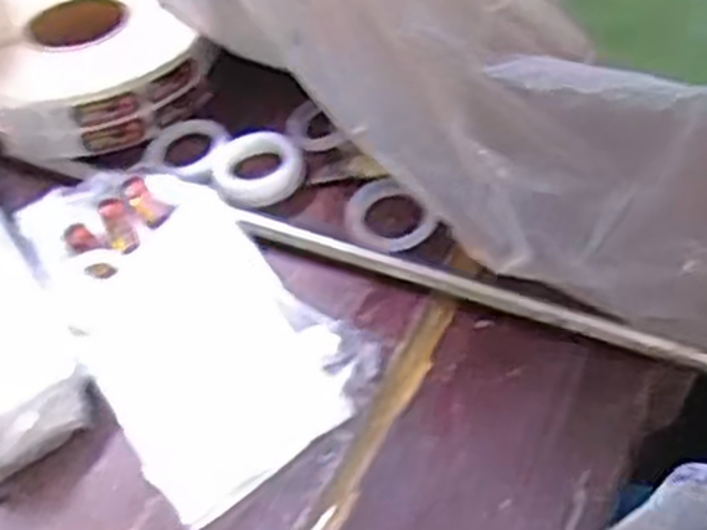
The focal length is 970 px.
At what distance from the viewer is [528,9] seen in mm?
466

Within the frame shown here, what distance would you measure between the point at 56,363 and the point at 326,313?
16.3cm

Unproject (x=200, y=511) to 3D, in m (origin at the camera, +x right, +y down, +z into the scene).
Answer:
(-0.077, 0.122, 0.509)

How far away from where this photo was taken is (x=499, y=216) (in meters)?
0.465

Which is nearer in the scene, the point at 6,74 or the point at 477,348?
the point at 477,348

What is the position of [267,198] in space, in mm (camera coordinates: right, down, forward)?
(-57, -44, 642)

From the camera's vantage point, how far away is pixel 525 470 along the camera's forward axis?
0.501m

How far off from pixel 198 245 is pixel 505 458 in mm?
237

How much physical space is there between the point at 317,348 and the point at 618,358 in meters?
0.166

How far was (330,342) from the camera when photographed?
544 mm

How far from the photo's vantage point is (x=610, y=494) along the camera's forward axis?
19.11 inches

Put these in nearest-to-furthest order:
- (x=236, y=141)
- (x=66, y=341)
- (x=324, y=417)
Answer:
(x=324, y=417) < (x=66, y=341) < (x=236, y=141)

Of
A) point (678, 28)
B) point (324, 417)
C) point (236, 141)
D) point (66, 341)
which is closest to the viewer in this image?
point (678, 28)

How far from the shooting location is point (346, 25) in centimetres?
48.3

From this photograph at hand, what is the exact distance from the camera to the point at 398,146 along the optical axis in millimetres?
467

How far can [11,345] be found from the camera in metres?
0.591

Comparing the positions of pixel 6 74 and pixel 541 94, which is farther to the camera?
pixel 6 74

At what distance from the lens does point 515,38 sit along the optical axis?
46.6 centimetres

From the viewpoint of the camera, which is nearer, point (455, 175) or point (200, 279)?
point (455, 175)

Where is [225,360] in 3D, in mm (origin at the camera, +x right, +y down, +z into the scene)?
(-72, 53, 563)

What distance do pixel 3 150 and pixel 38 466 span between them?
0.255 meters

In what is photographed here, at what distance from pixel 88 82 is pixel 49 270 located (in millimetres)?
138

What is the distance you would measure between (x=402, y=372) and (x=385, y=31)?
0.629 feet
